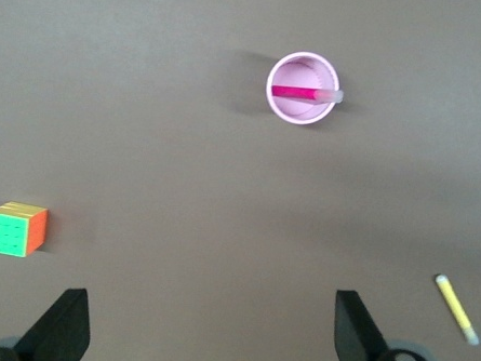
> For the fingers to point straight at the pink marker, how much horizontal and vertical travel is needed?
right 0.095 m / up 0.112 m
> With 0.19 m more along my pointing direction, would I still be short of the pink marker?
yes
